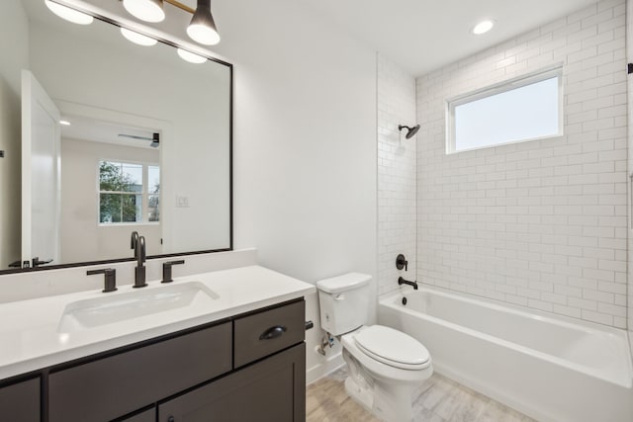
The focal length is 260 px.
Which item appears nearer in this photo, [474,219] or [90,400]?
[90,400]

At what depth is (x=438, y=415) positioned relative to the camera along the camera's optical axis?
5.33 feet

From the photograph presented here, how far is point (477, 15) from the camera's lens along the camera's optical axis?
1.95m

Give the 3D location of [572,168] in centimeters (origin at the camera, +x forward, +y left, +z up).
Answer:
(198, -194, 32)

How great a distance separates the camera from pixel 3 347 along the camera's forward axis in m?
0.63

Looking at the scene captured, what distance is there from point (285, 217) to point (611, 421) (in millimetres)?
2091

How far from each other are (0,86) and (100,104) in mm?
284

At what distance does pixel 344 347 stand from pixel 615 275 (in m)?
1.96

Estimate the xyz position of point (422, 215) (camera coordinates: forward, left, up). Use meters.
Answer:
(2.84, -1.16, -0.05)

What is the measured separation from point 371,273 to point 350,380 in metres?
0.86

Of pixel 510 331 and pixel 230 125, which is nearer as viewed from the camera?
pixel 230 125

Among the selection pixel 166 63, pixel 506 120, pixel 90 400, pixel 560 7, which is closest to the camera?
pixel 90 400

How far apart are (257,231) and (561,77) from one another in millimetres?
2637

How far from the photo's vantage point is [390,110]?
8.33 feet

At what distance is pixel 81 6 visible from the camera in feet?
3.67

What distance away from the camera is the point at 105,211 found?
3.80ft

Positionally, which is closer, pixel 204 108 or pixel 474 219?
pixel 204 108

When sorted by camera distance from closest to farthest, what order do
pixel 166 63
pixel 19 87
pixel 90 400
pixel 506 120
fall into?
pixel 90 400
pixel 19 87
pixel 166 63
pixel 506 120

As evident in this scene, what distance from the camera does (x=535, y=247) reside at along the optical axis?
7.02 feet

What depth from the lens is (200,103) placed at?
145cm

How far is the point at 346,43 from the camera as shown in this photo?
2.14 m

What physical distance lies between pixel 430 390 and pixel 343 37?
277cm

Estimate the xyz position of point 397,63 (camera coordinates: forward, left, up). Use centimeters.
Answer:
(261, -81, 148)
